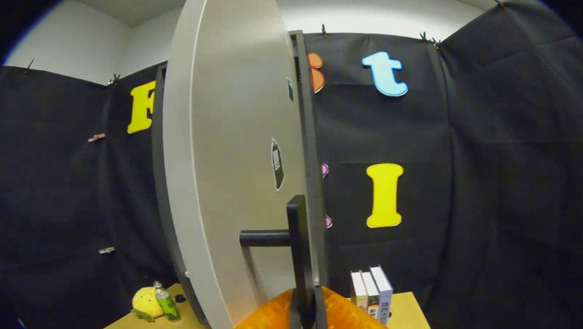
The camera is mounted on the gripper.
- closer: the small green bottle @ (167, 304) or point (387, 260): small green bottle @ (167, 304)
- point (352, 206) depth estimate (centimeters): 94
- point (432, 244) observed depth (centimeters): 90
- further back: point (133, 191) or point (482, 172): point (133, 191)
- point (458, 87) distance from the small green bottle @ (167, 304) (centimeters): 162
